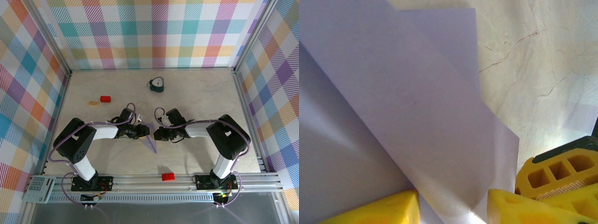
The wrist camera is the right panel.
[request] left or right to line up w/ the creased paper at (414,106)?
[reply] left
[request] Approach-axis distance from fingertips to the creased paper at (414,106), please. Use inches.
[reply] 0.2
